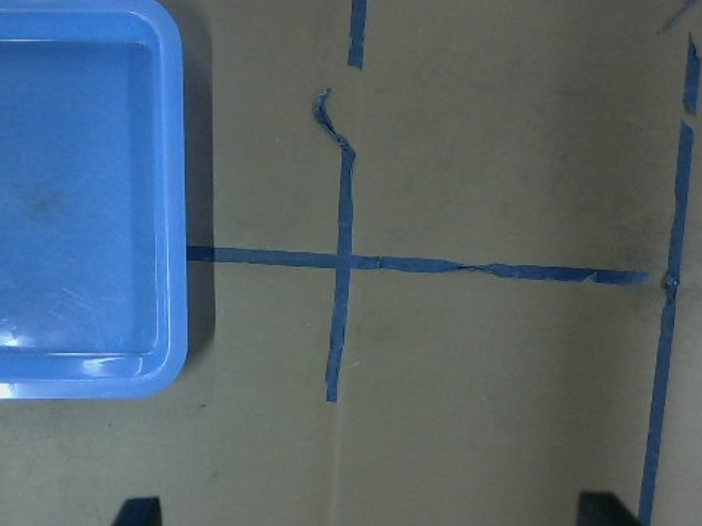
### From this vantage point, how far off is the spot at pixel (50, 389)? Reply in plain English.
Maybe 44.5 cm.

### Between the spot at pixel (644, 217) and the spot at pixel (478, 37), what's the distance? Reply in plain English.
approx 17.4 cm

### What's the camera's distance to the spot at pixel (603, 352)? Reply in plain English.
Its depth is about 50.3 cm.

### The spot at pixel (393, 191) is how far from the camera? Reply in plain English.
48.0 cm.

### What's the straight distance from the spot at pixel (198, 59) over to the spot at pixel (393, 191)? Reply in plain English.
Close to 16.2 cm.

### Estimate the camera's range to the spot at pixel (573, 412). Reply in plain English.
50.5 cm.

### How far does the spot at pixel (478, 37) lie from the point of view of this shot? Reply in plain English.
It's 47.6 cm away.

